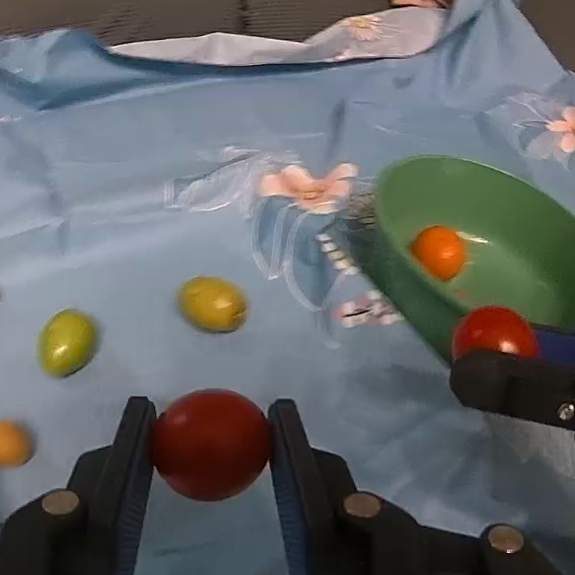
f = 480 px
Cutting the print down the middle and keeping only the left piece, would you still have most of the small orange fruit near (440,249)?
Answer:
no
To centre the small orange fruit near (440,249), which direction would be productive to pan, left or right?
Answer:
right
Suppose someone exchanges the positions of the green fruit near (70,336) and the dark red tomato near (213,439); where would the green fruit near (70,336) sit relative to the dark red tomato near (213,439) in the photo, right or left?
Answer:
right
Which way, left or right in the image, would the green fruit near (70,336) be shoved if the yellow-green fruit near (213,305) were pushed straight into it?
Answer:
left
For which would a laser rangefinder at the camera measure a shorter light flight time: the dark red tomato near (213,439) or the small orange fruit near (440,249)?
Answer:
the dark red tomato
